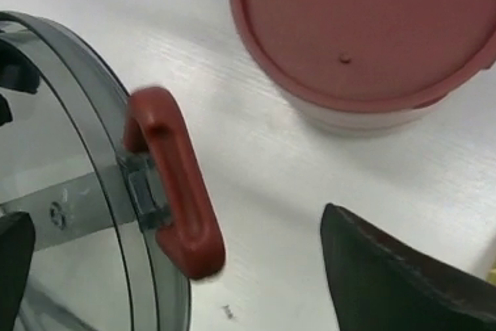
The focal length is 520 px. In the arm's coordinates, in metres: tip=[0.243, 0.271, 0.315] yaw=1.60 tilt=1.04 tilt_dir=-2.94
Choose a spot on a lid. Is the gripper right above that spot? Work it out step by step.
Lid: at (126, 227)
Spot straight below the gripper: (176, 220)
Offset right in the picture ≈ -0.008 m
Offset up in the picture ≈ -0.002 m
Picture right, in the arm's axes = (cos(yaw), sin(yaw)) = (cos(1.60), sin(1.60)) = (-0.029, 1.000)
Picture up, in the arm's axes = (-sin(yaw), cos(yaw)) = (-1.000, -0.029)
Move = offset right * picture right + offset up * picture up = -0.008 * (-0.029, 1.000) + (-0.002) * (-1.000, -0.029) = (0.002, -0.008) m
Target = tip + move = (0.243, 0.271) + (0.002, -0.008) = (0.245, 0.263) m
Length of the move = sqrt(0.002^2 + (-0.008)^2) = 0.008 m
Lined up (within 0.02 m)? 0.008 < 0.02, so yes
